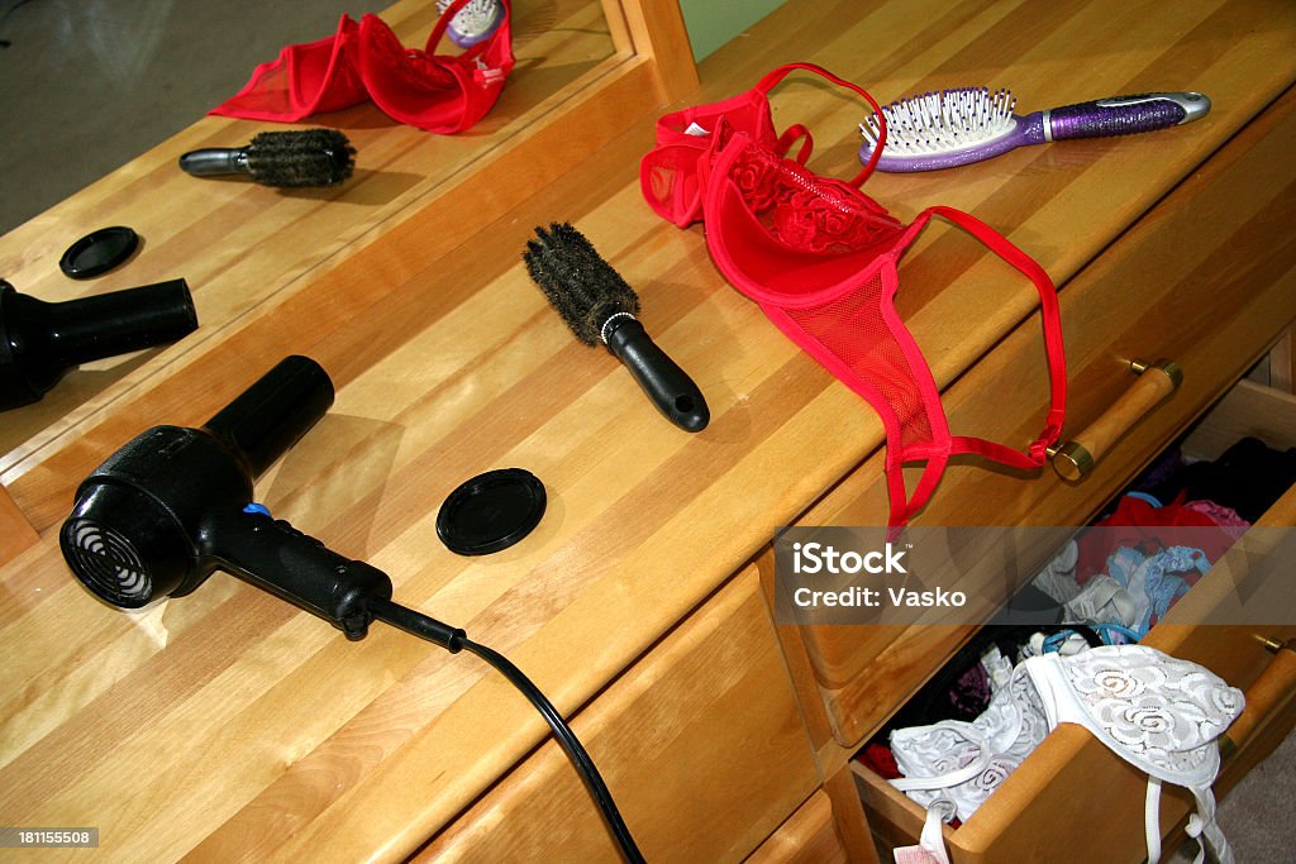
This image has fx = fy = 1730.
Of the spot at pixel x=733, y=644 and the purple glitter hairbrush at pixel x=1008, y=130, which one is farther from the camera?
I'd go with the purple glitter hairbrush at pixel x=1008, y=130.
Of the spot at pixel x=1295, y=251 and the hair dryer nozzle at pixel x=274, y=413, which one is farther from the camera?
I'd go with the spot at pixel x=1295, y=251.
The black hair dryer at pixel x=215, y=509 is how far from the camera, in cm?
102.1 cm.
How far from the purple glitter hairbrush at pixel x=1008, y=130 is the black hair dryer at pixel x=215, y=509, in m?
Straight line: 0.573 m.
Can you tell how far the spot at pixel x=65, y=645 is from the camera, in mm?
1031 mm.
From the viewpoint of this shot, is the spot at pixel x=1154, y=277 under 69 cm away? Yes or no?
No.
